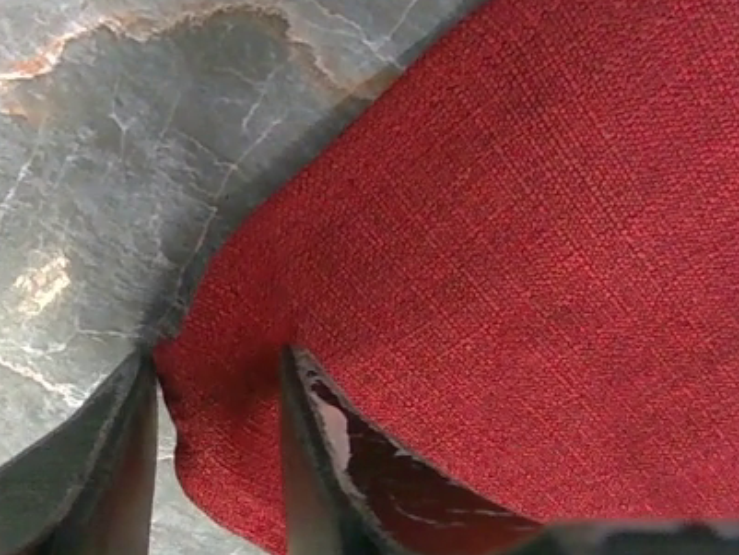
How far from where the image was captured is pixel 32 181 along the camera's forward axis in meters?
0.122

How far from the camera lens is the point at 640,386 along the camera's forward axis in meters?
0.169

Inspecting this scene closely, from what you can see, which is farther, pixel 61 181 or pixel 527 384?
pixel 527 384

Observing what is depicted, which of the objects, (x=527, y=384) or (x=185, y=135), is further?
(x=527, y=384)

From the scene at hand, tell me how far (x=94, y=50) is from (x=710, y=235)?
0.110 m

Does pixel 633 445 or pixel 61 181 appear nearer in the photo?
pixel 61 181

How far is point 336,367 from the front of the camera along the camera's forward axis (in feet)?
0.496

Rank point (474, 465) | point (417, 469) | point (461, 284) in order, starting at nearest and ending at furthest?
point (417, 469) → point (461, 284) → point (474, 465)

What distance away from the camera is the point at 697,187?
0.147m

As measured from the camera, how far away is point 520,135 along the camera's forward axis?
134mm

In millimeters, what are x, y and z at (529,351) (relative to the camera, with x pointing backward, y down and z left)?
(-159, 14, -29)

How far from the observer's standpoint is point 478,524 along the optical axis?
7.5cm

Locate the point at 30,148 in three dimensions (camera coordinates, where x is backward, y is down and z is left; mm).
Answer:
(-119, -21, 54)

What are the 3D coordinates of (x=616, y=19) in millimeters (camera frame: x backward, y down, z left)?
(-127, -39, -36)

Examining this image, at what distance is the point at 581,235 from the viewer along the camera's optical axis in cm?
14.7

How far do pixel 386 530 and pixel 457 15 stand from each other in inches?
3.20

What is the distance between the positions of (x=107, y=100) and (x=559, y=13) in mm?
69

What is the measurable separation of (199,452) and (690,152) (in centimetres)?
10.2

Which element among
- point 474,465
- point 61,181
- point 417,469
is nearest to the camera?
point 417,469

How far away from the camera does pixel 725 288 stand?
0.160m

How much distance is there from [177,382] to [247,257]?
29 mm

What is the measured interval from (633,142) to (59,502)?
10.6 centimetres

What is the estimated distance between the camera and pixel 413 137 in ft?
0.429
